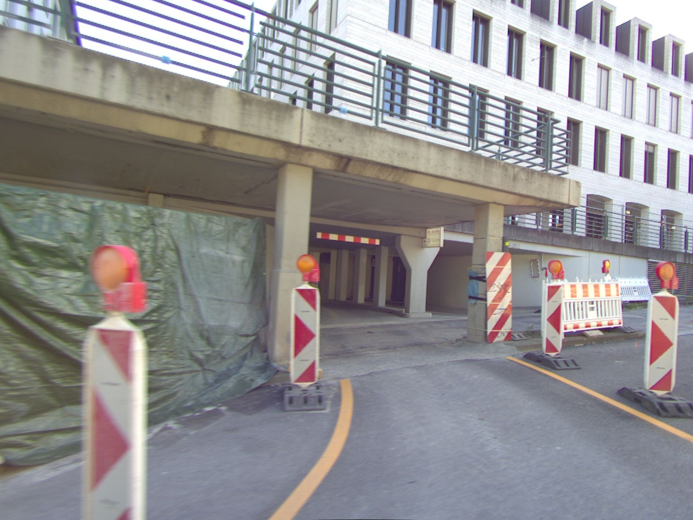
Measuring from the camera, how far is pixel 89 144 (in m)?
6.43

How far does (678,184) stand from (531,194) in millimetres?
28548

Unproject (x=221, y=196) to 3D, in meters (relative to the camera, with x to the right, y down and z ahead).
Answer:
(-2.81, -1.38, 9.77)

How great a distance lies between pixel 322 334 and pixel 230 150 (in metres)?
4.92

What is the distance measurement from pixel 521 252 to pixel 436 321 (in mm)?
6519

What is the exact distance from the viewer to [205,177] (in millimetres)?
8029

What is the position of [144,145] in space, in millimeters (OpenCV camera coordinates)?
(-2913, -1585, 6343)

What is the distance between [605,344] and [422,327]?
13.1ft

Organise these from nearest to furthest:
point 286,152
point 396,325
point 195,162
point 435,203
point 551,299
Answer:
point 286,152 < point 551,299 < point 195,162 < point 435,203 < point 396,325

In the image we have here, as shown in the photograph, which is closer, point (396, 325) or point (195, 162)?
point (195, 162)

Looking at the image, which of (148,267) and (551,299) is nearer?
(148,267)

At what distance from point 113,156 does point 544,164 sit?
25.4ft

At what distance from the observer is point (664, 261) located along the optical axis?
18843mm

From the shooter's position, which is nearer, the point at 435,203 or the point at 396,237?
the point at 435,203

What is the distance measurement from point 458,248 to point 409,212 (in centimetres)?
616

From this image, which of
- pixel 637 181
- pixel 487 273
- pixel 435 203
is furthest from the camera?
pixel 637 181

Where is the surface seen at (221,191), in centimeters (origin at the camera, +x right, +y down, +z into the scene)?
(-266, -141, 925)

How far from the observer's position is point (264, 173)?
24.5 feet

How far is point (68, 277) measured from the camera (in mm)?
3549

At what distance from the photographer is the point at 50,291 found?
3.37 meters

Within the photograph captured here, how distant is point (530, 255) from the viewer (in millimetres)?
15671

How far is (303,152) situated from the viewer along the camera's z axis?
5385mm

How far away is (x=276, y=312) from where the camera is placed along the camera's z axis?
593 centimetres
